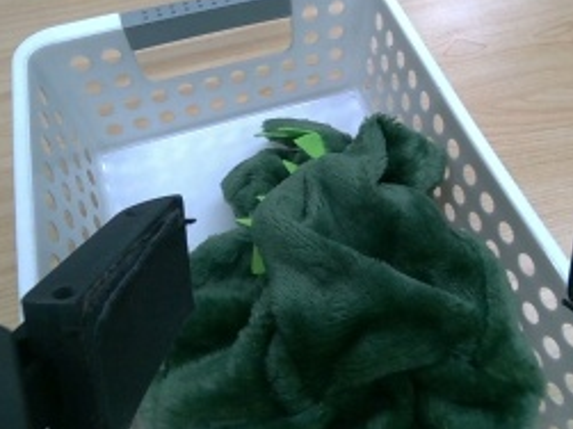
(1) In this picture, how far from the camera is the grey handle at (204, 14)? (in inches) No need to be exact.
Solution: 9 in
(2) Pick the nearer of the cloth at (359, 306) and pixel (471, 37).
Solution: The cloth at (359, 306)
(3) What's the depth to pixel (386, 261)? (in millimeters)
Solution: 166 mm
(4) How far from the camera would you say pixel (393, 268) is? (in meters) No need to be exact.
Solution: 0.17 m
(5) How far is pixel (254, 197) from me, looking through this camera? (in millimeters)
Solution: 228 mm
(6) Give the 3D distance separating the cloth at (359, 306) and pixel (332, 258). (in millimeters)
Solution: 17 mm
